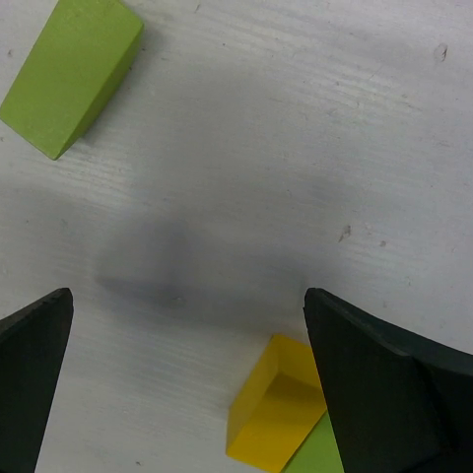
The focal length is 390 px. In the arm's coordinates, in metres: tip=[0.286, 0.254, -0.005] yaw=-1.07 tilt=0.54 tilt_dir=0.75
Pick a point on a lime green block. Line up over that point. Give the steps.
Lime green block: at (80, 59)
Going straight down, the gripper lands at: (194, 277)
Gap right in the picture ≈ -0.031 m
Gap up in the picture ≈ 0.081 m
Picture right, in the arm's axes = (cos(yaw), sin(yaw)) = (cos(-1.07), sin(-1.07)) = (0.480, -0.877)
Picture up, in the arm's axes = (-sin(yaw), cos(yaw)) = (0.877, 0.480)
Move = gap right × picture right + gap up × picture up = -0.031 × (0.480, -0.877) + 0.081 × (0.877, 0.480) = (0.056, 0.066) m
Goal = tip + move = (0.286, 0.254) + (0.056, 0.066) = (0.342, 0.320) m
Length of the move = √(0.056² + 0.066²) = 0.087 m
Lined up before the move (within 0.02 m)? 0.087 ≥ 0.02, so no
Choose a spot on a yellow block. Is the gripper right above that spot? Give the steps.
Yellow block: at (279, 404)
Going straight down, the gripper lands at: (194, 277)
Gap right in the picture ≈ 0.036 m
Gap up in the picture ≈ -0.040 m
Picture right, in the arm's axes = (cos(yaw), sin(yaw)) = (cos(-1.07), sin(-1.07)) = (0.480, -0.877)
Picture up, in the arm's axes = (-sin(yaw), cos(yaw)) = (0.877, 0.480)
Move = gap right × picture right + gap up × picture up = 0.036 × (0.480, -0.877) + (-0.040) × (0.877, 0.480) = (-0.018, -0.051) m
Goal = tip + move = (0.286, 0.254) + (-0.018, -0.051) = (0.268, 0.203) m
Length of the move = √((-0.018)² + (-0.051)²) = 0.054 m
Lined up (within 0.02 m)? 0.054 ≥ 0.02, so no
